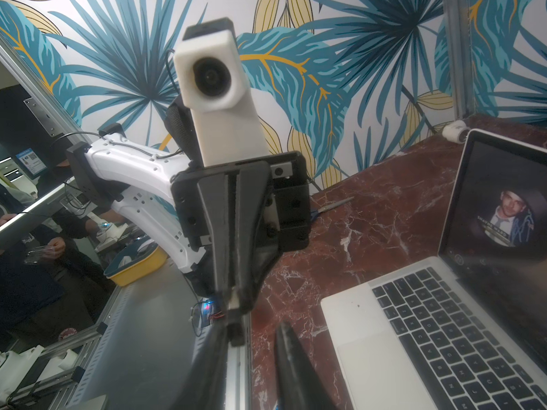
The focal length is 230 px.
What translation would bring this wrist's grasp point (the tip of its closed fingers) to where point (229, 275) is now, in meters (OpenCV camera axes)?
(-0.010, -0.020, 0.005)

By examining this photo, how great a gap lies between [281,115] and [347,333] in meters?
0.53

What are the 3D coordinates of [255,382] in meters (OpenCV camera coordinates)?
(-0.033, 0.290, 0.405)

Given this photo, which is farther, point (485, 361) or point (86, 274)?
point (86, 274)

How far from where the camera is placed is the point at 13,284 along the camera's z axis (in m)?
0.96

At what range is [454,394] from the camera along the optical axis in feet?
0.97

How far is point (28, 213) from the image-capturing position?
61.4 cm

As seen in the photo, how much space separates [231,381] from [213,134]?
44.2 centimetres

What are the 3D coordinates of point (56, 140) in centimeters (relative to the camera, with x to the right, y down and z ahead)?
(-72.3, -19.9, 69.0)

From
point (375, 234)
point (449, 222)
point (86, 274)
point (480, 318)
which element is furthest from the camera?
point (86, 274)

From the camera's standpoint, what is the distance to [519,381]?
0.29m

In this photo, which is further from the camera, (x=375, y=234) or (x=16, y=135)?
(x=16, y=135)

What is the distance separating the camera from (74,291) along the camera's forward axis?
118.7 cm

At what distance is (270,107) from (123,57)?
0.40 metres

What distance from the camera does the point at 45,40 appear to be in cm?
50.5

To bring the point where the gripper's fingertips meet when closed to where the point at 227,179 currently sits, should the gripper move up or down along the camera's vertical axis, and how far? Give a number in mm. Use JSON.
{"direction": "up", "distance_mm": 64}

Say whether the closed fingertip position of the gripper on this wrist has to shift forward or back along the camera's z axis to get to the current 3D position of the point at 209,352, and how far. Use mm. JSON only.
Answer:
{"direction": "back", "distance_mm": 22}

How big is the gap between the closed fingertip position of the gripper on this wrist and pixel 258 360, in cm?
40.4

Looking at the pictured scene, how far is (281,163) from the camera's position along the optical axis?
6.59 inches

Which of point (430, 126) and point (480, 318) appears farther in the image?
point (430, 126)

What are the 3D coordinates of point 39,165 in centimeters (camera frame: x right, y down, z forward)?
(-74.2, -11.6, 65.0)

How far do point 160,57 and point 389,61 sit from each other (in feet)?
1.98

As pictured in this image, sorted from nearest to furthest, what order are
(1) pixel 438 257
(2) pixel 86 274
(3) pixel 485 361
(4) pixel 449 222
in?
(3) pixel 485 361 < (4) pixel 449 222 < (1) pixel 438 257 < (2) pixel 86 274

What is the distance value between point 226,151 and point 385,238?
446 millimetres

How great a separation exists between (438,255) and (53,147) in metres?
1.07

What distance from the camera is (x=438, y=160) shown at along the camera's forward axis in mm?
607

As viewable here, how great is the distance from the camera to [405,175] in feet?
2.04
